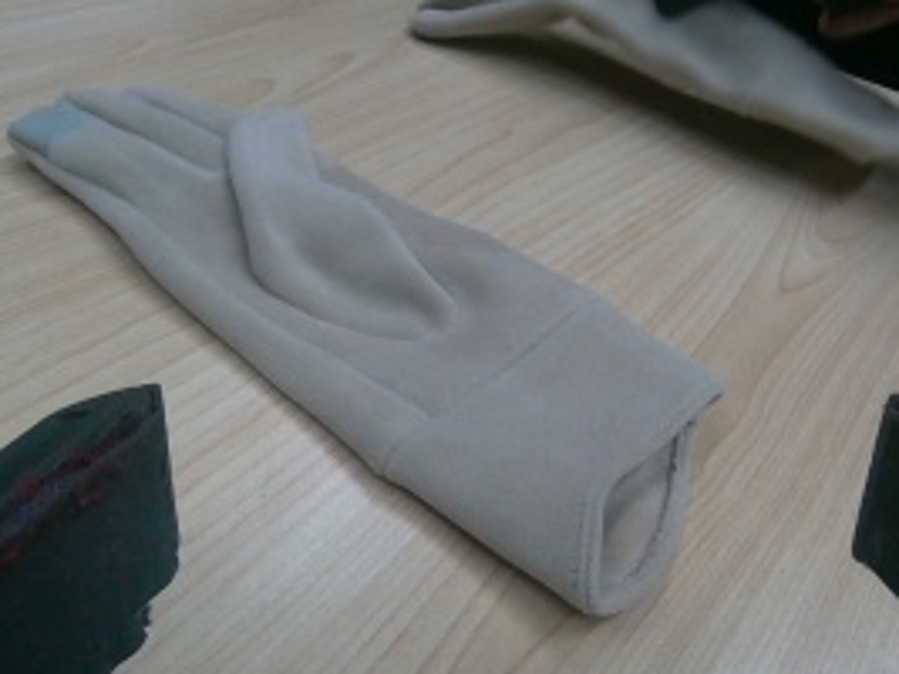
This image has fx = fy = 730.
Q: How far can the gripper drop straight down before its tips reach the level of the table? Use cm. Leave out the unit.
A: 5.3
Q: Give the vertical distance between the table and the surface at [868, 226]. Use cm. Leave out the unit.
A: 0.0
